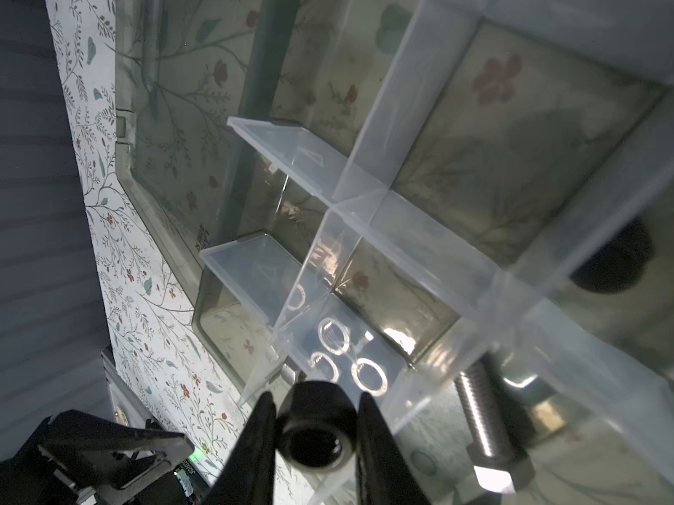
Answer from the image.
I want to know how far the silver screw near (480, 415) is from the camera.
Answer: The depth is 5.4in.
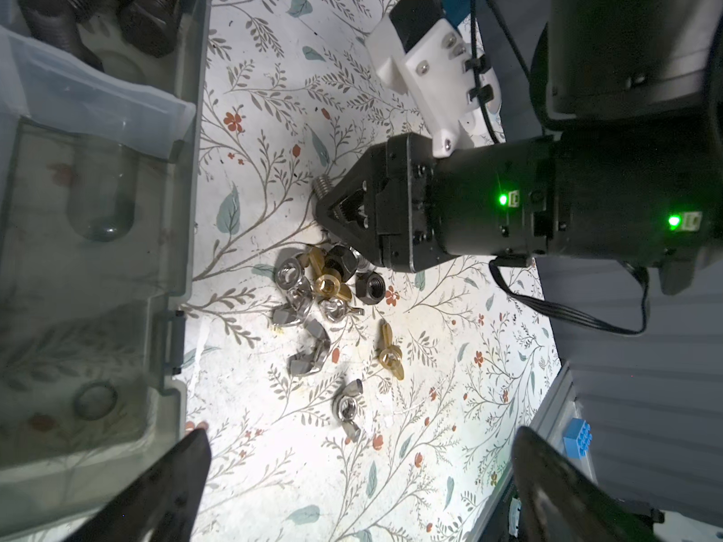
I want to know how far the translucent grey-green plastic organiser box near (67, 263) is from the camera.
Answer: The depth is 5.6in.
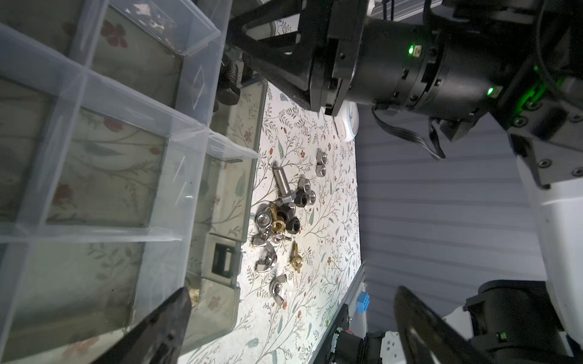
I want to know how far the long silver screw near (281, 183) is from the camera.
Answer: The depth is 12.1in.
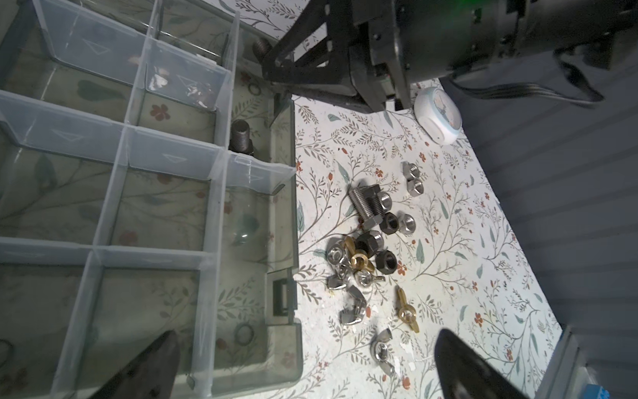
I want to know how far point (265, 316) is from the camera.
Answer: The depth is 8.7in.
